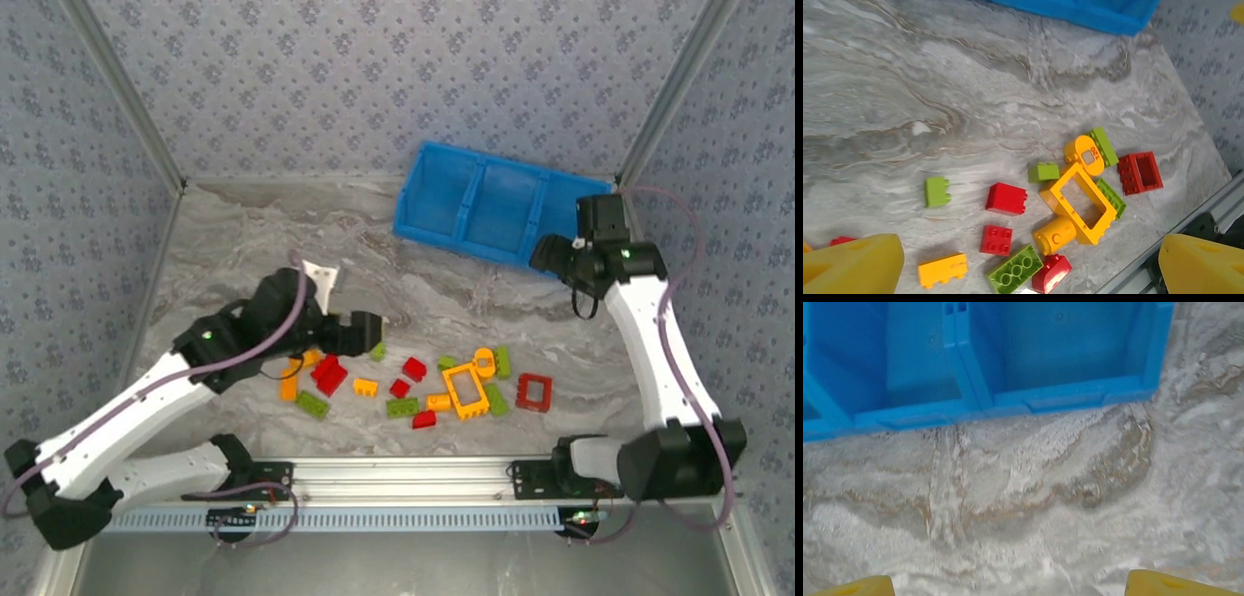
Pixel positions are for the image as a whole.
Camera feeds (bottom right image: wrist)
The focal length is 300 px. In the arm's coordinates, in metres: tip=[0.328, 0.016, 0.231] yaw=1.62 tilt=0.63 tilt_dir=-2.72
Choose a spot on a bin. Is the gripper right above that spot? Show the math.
Bin: pixel (1066, 398)
Spot straight below the gripper: (1063, 537)
Gap right in the picture ≈ 0.012 m
Gap up in the picture ≈ 0.125 m
Picture right, in the arm's axes = (cos(yaw), sin(yaw)) = (cos(1.62), sin(1.62)) = (-0.049, 0.999)
Picture up, in the arm's axes = (-sin(yaw), cos(yaw)) = (-0.999, -0.049)
Move = gap right · picture right + gap up · picture up = 0.012 · (-0.049, 0.999) + 0.125 · (-0.999, -0.049) = (-0.125, 0.006) m
New position = tip + move = (0.328, 0.016) + (-0.125, 0.006) = (0.203, 0.022) m
Length of the move = √((-0.125)² + 0.006²) = 0.125 m
Lined up (within 0.02 m)? 0.125 ≥ 0.02, so no
